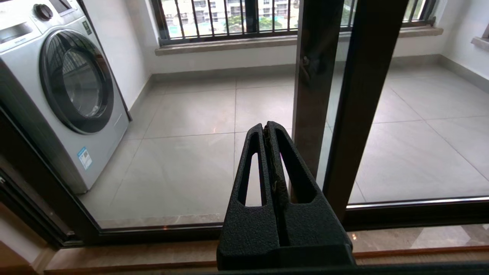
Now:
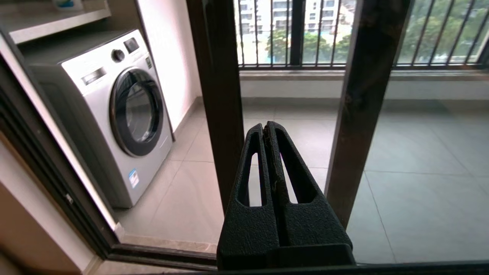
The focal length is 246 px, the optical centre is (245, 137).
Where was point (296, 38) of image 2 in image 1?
[250, 5]
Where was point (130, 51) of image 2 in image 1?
[59, 10]
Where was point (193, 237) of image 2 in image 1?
[161, 212]
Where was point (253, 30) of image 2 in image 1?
out of view
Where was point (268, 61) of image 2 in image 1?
[224, 30]
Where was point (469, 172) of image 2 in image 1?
[422, 117]
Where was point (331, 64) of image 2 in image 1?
[288, 29]
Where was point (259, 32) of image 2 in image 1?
out of view
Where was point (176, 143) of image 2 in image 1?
[133, 123]
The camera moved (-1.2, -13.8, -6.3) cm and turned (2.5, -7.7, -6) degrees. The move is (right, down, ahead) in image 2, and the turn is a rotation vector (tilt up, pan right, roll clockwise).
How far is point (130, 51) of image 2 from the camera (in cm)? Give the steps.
In image 1: (59, 10)
Lens distortion: small
Corrected for the turn = (59, 10) rotated by (-2.5, 7.7, 6) degrees = (121, 18)
Shift in y = 18 - 51 = -33 px
Pixels from centre = 18 - 137 = -119 px
Depth = (focal length * move down - pixels from centre * move ahead) / shift = (246 * (-13.8) - (-119) * (-6.3)) / (-33) = (-3394.8 - 749.7) / (-33) = -4144.5 / (-33) = 125.6 cm
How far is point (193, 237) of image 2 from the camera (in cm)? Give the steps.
In image 1: (161, 212)
Lens distortion: small
Corrected for the turn = (161, 212) rotated by (-2.5, 7.7, 6) degrees = (188, 213)
Shift in y = 213 - 237 = -24 px
Pixels from centre = 213 - 137 = 76 px
Depth = (focal length * move down - pixels from centre * move ahead) / shift = (246 * (-13.8) - 76 * (-6.3)) / (-24) = (-3394.8 - (-478.8)) / (-24) = -2916 / (-24) = 121.5 cm
